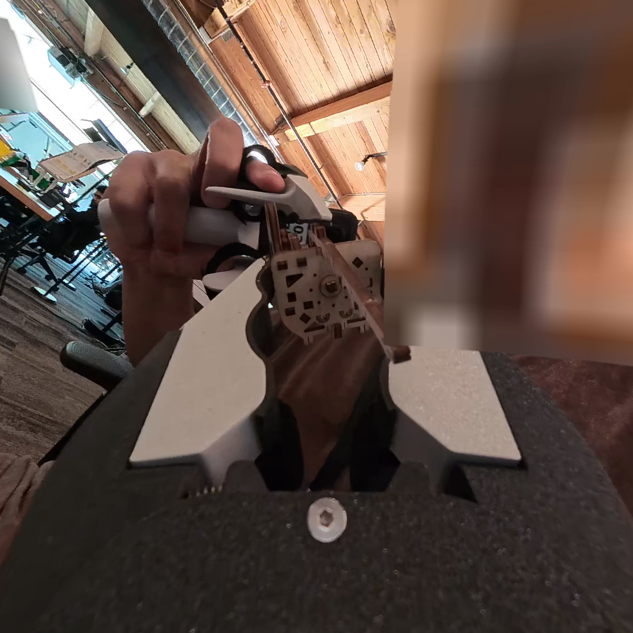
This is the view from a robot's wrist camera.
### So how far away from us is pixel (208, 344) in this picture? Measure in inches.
About 3.6 inches.

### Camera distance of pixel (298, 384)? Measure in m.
The camera is 0.353 metres from pixel (298, 384).

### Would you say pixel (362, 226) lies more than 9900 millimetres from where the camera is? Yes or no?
No.

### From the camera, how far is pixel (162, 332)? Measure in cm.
32.7 centimetres from the camera.

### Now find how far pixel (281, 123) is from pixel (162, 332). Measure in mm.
Roughly 4615 millimetres in a straight line.

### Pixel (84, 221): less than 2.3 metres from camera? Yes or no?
No.

